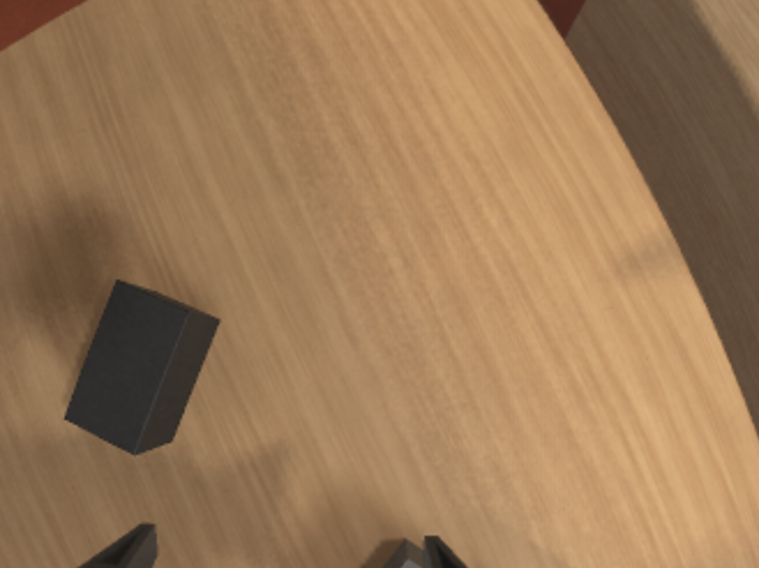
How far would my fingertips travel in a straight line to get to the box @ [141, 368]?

about 14.2cm

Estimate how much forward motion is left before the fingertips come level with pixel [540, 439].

about 15.2cm

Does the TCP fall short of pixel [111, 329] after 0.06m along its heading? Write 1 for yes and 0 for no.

1

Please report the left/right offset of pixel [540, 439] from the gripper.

right: 11.9cm

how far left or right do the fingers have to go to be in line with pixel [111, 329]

left: 9.3cm

